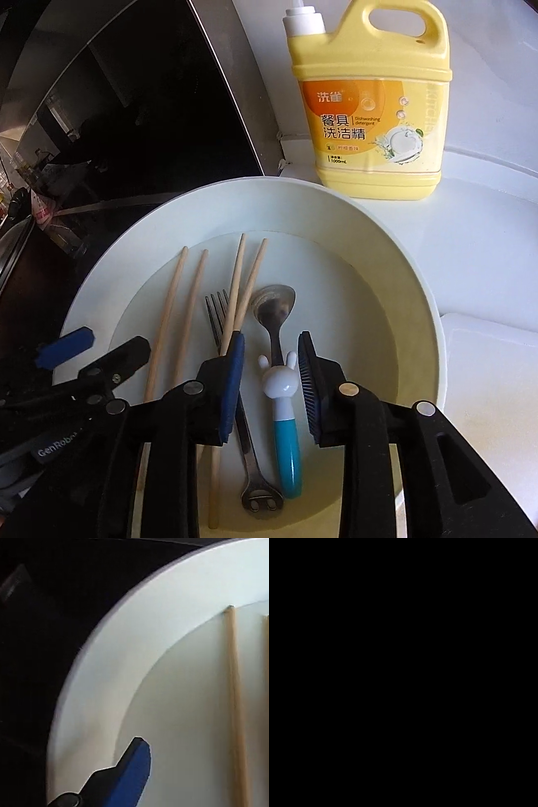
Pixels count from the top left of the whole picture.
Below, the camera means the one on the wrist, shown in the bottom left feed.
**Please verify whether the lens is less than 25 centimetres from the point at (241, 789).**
yes

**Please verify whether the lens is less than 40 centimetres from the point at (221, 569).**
yes

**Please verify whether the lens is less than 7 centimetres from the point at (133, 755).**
no

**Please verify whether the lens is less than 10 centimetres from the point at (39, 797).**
no

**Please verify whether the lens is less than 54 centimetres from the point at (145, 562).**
yes

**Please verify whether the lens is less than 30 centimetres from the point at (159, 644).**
yes

